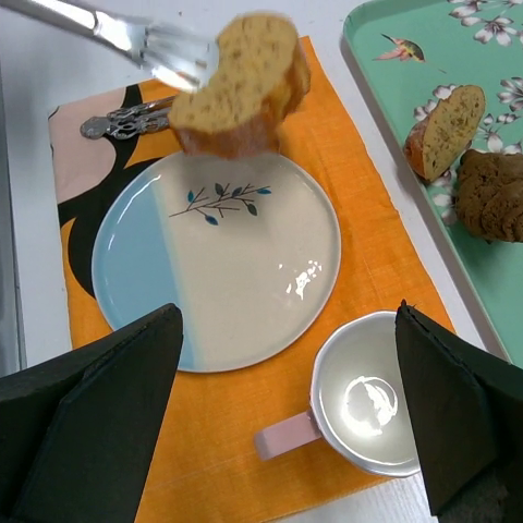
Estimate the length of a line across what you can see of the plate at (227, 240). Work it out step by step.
Actual span ≈ 20.5 cm
Opposite edges: (93, 261), (339, 264)
Apparent span = sqrt((339 - 93)^2 + (264 - 261)^2) = 246 px
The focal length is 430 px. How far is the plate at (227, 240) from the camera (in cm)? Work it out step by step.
Distance = focal length * actual span / apparent span = 430 * 20.5 / 246 = 35.8 cm
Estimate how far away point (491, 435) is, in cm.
7.7
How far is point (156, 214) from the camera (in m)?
0.376
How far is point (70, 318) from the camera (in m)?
0.347
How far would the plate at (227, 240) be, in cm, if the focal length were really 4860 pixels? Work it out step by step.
Distance = focal length * actual span / apparent span = 4860 * 20.5 / 246 = 405.0 cm
